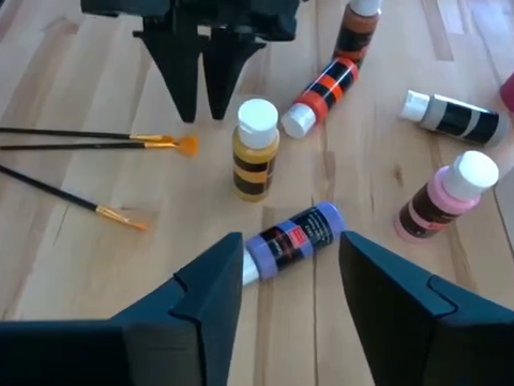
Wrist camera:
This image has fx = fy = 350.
Q: If we only count the gripper's forward direction, how far is the pink bottle at pixel (x=447, y=197) from the fingertips?
a: 24 centimetres b: 13 centimetres
A: b
Q: Is the yellow bottle at pixel (x=257, y=134) within a radius of 7.3 centimetres around the gripper fingertips?
a: Yes b: No
A: b
Q: Is the paintbrush at pixel (x=107, y=212) to the gripper's left or to its right?
a: left b: right
A: a
Q: To center the gripper on the pink bottle at pixel (x=447, y=197), go left or right?
a: right b: left
A: a
Q: the purple bottle at pixel (x=285, y=245) less than 10 centimetres from the end effector fingertips
a: Yes b: No
A: b
Q: Project the fingertip-to-paintbrush at pixel (x=107, y=212) vector onto the approach axis: how long is it?
a: 8 centimetres b: 17 centimetres c: 25 centimetres d: 12 centimetres
A: b
